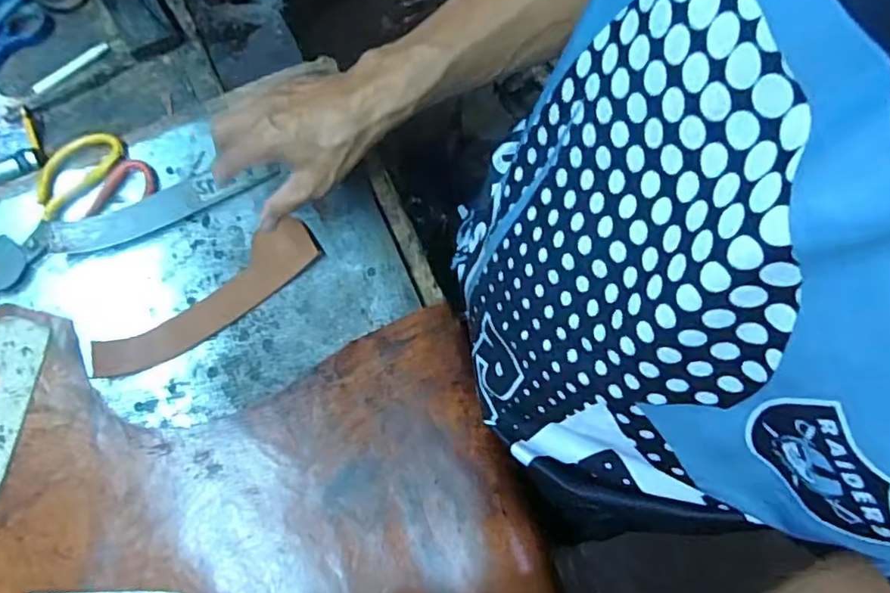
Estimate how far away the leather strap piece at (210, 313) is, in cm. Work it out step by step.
Endpoints: (94, 377), (310, 231)
Actual size ~ 22.5 cm
Size in pixels = sqrt((310 - 94)**2 + (377 - 231)**2) = 261 px
Focal length ~ 580 px
Depth = focal length * actual size / size in pixels = 580 * 22.5 / 261 = 50.0 cm
